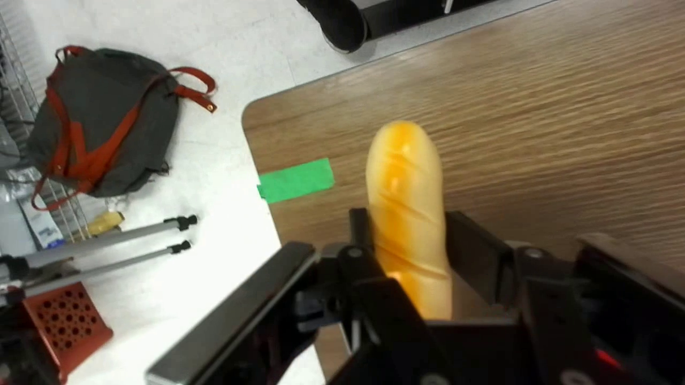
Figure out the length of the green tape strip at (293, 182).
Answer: Around 0.06 m
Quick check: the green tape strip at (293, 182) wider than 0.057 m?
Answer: No
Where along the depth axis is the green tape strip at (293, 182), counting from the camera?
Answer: Around 0.31 m
